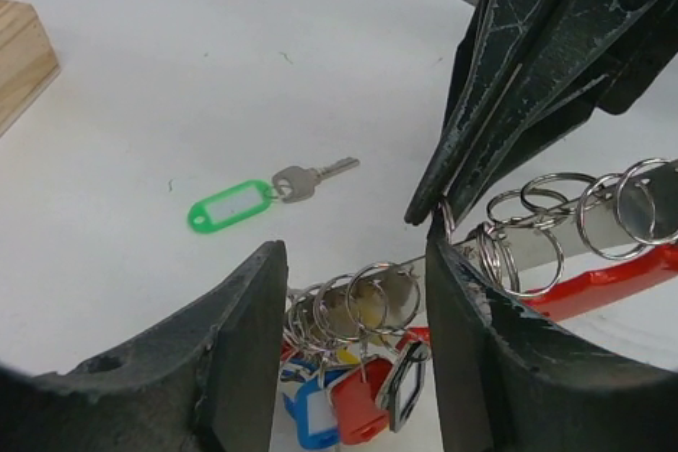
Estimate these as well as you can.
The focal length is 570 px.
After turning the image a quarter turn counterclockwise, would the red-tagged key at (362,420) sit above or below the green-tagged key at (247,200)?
above
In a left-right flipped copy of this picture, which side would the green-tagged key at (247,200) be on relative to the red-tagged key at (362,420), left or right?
right
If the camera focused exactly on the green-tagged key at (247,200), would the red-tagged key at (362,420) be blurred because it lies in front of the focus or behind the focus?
in front of the focus
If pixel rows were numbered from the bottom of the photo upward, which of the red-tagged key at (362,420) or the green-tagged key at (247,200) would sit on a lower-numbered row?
the red-tagged key
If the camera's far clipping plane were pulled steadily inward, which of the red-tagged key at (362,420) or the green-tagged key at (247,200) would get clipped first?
the green-tagged key
